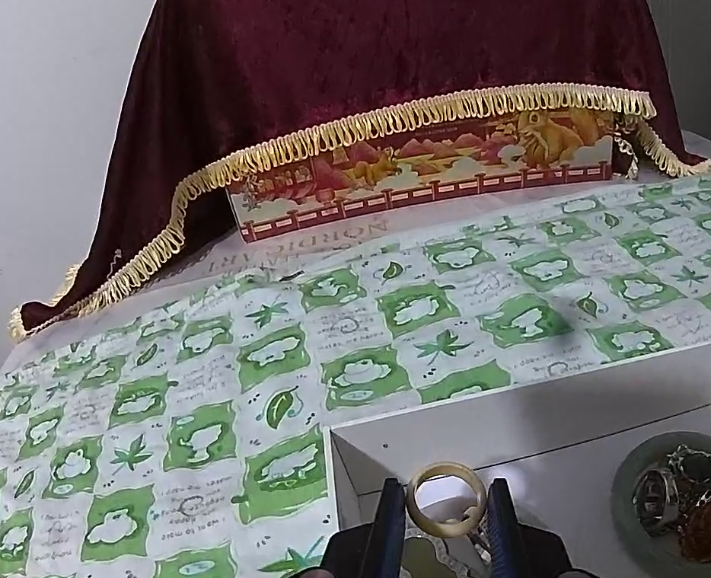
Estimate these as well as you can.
Compare the depth of the white box at column 543, row 409 and the spot at pixel column 669, row 174; which is closer to the camera?
The white box at column 543, row 409
Determine whether the spot at pixel column 307, row 496 is positioned at a distance of less than 5 inches from the camera.
No
If you measured from the camera, would the spot at pixel column 522, row 429 or the spot at pixel column 580, row 103 be closer?
The spot at pixel column 522, row 429
Could you estimate how far the spot at pixel column 144, row 480 is from the camera?
8.3 inches
How far does the camera sit from the spot at pixel column 517, row 164?
17.4 inches
How far off is the spot at pixel column 201, row 97 from whoever took this picture?
15.5 inches
need distance the white box at column 543, row 409 to the spot at pixel column 144, row 480
7.8 inches
If you stretched a string from the spot at pixel column 201, row 97 straight to the spot at pixel column 522, row 429, how long would it be?
15.3 inches
